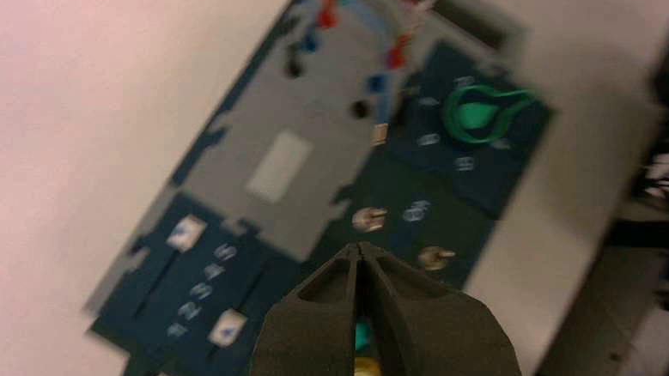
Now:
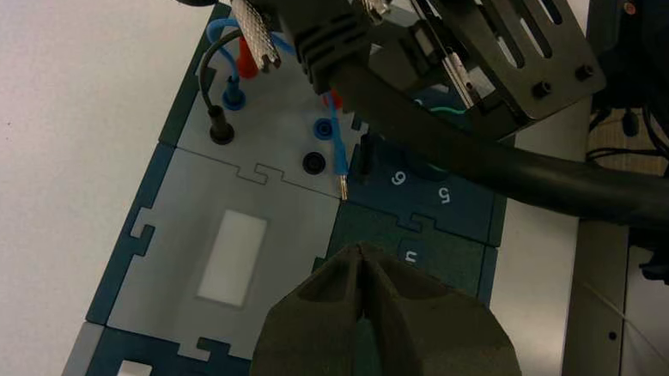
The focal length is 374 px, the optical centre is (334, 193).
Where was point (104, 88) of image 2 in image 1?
[215, 17]
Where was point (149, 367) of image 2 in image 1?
[206, 224]
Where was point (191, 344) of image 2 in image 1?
[235, 219]
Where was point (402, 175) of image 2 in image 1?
[436, 137]
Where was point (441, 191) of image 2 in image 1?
[463, 160]
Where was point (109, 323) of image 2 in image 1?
[182, 187]
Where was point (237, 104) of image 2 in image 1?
[311, 47]
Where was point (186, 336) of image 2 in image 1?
[233, 212]
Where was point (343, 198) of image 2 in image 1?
[375, 143]
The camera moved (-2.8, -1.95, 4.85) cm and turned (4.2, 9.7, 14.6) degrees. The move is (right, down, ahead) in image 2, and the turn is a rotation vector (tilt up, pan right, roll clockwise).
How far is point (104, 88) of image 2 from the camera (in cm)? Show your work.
Match in image 1: (215, 17)
Lens distortion: small
With the camera's turn undone = (215, 17) rotated by (-4.2, -9.7, -14.6) degrees = (105, 82)
Shift in y = 82 - 88 = -6 px, too small to triangulate
Depth ≈ 28.8 cm
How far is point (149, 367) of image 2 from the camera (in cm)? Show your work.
Match in image 1: (206, 224)
Lens distortion: small
With the camera's turn undone = (206, 224) rotated by (-4.2, -9.7, -14.6) degrees = (146, 298)
Shift in y = 298 - 367 = -69 px
Pixels from centre = 298 - 193 = 105 px
Depth = (focal length * move down - pixels from centre * move ahead) / shift = (374 * (-1.95) - 105 * 4.85) / (-69) = (-729.3 - 509.25) / (-69) = -1238.55 / (-69) = 17.9 cm
